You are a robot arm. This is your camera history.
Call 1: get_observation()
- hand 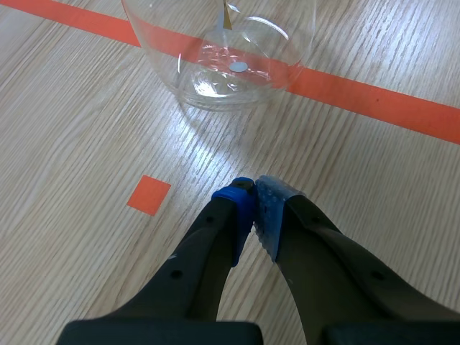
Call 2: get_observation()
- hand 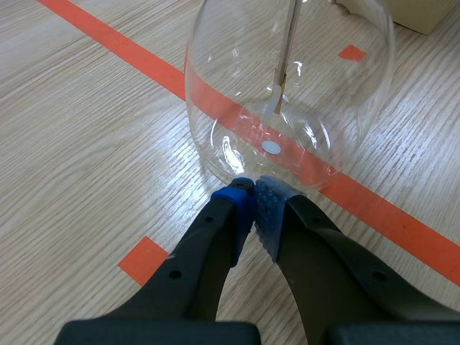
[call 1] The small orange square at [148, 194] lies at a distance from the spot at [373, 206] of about 11.6 centimetres.
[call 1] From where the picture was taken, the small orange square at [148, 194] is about 15.9 centimetres away.
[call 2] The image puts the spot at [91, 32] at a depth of 23.9 centimetres.
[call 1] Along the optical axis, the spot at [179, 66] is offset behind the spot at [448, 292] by 7.4 centimetres.
